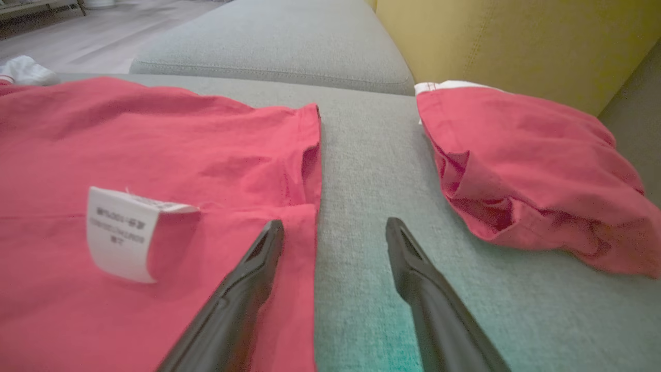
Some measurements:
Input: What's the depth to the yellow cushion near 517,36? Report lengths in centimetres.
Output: 35
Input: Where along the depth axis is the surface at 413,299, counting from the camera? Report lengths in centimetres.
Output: 8
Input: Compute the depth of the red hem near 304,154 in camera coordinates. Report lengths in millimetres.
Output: 162
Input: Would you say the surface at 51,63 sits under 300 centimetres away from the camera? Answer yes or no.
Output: yes
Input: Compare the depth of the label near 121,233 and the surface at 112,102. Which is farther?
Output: surface at 112,102
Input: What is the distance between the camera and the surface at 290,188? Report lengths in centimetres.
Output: 14
